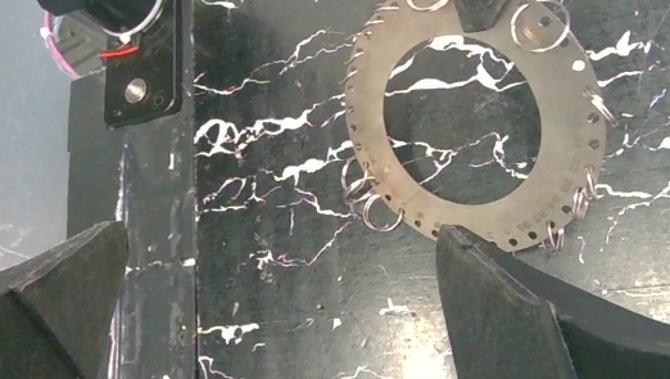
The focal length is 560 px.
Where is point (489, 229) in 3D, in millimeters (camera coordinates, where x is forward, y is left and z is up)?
(294, -79, -20)

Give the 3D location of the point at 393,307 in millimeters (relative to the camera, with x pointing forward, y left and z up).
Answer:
(313, -32, -65)

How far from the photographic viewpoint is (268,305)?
13.51 inches

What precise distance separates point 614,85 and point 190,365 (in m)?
0.297

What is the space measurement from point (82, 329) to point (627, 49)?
291mm

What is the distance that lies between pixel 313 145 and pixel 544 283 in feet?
0.865

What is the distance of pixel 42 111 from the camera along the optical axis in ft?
1.526

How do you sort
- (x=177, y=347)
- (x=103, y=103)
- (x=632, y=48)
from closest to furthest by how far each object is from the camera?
1. (x=632, y=48)
2. (x=177, y=347)
3. (x=103, y=103)

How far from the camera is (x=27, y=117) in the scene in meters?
0.471

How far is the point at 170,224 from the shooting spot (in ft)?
1.268

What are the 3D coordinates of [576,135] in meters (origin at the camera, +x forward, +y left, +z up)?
(0.248, -0.105, 0.024)

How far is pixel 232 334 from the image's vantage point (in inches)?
13.70

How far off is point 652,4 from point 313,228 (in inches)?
8.72

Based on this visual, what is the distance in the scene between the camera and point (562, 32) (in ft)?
0.752

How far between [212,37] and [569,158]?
0.268 meters

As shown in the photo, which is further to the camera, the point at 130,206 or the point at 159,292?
the point at 130,206

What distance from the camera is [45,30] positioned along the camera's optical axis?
48.1 centimetres

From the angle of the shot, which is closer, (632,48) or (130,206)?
(632,48)

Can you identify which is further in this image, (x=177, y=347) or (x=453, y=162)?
(x=177, y=347)

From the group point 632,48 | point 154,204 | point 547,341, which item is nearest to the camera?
point 547,341

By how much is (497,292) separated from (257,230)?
0.266 m

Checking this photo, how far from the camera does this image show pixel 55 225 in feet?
1.403

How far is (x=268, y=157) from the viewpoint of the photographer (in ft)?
1.201
